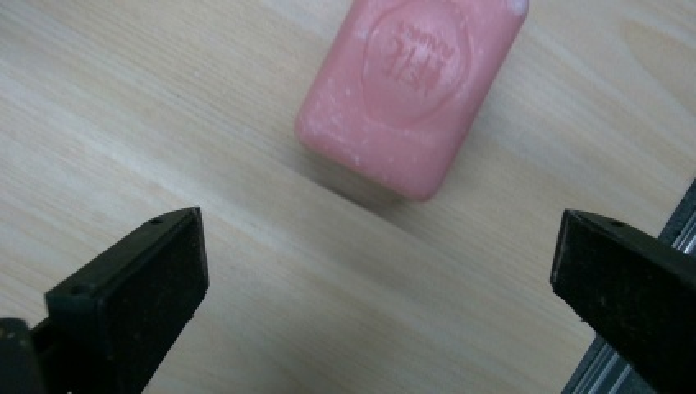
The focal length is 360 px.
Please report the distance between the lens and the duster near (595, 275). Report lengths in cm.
Duster not visible.
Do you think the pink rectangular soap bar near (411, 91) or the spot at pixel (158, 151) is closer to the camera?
pink rectangular soap bar near (411, 91)
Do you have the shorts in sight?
No.
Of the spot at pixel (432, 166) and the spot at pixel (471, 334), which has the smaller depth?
spot at pixel (432, 166)
